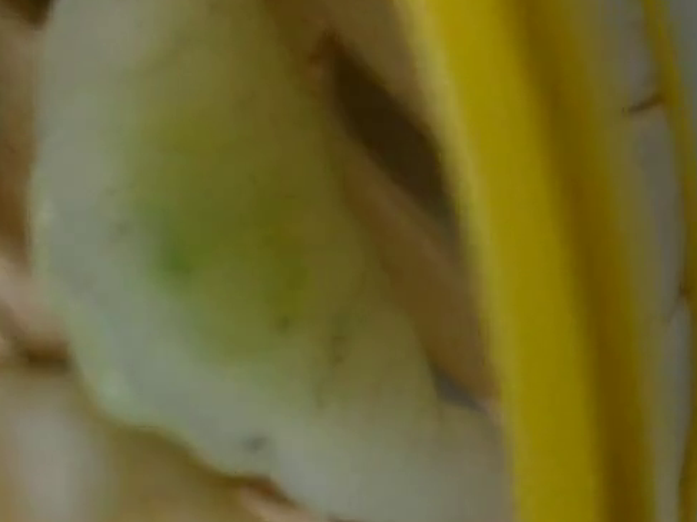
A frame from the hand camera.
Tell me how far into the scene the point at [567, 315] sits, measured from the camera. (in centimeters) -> 7.3 centimetres
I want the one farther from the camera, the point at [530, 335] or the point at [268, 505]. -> the point at [268, 505]
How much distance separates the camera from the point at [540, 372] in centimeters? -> 7.4 centimetres
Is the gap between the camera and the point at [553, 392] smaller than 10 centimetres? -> yes
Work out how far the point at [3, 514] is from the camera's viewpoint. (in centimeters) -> 11.7 centimetres
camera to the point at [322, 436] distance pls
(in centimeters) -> 10.8 centimetres
